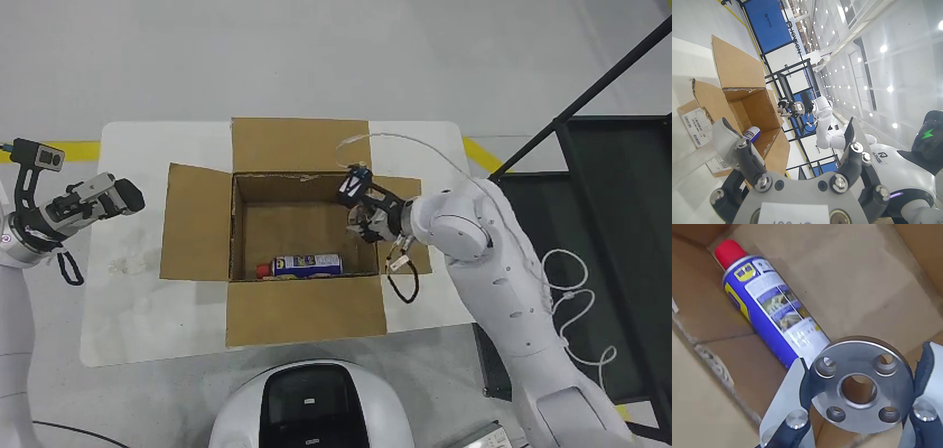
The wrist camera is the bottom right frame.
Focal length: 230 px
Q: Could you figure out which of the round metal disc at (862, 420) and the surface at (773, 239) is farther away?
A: the surface at (773, 239)
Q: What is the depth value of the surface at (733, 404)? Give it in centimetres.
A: 19.2 centimetres
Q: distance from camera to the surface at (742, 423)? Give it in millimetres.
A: 190 millimetres
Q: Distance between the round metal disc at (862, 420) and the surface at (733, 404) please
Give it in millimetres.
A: 120 millimetres
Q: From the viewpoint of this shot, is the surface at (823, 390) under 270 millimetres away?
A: yes
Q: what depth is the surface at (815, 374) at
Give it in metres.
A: 0.111 metres
